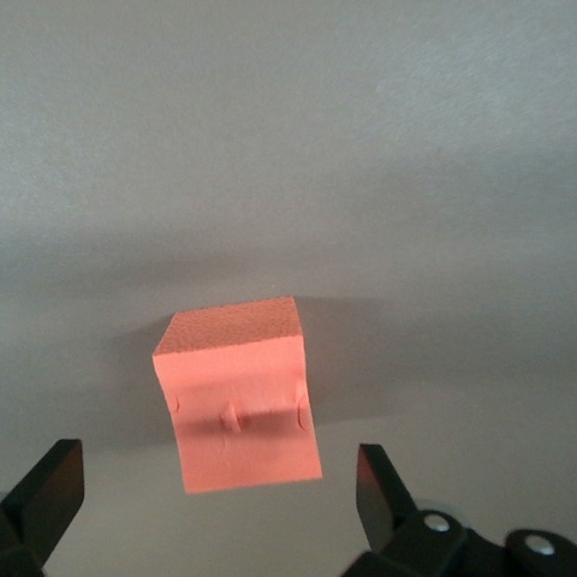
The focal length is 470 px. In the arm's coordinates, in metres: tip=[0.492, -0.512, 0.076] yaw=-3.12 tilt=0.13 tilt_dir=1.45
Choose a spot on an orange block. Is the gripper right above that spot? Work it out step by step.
Orange block: pixel (241, 397)
Going straight down, the gripper lands at: (223, 448)
Error right in the picture ≈ 0.007 m
Error up in the picture ≈ 0.021 m
Picture right, in the arm's axes = (cos(yaw), sin(yaw)) = (cos(-3.12), sin(-3.12)) = (-1.000, -0.022)
Picture up, in the arm's axes = (-sin(yaw), cos(yaw)) = (0.022, -1.000)
Move = error right × picture right + error up × picture up = 0.007 × (-1.000, -0.022) + 0.021 × (0.022, -1.000) = (-0.007, -0.021) m
Goal = tip + move = (0.492, -0.512) + (-0.007, -0.021) = (0.485, -0.533) m
Distance to move = √((-0.007)² + (-0.021)²) = 0.022 m
Lined up (within 0.02 m)? 0.022 ≥ 0.02, so no
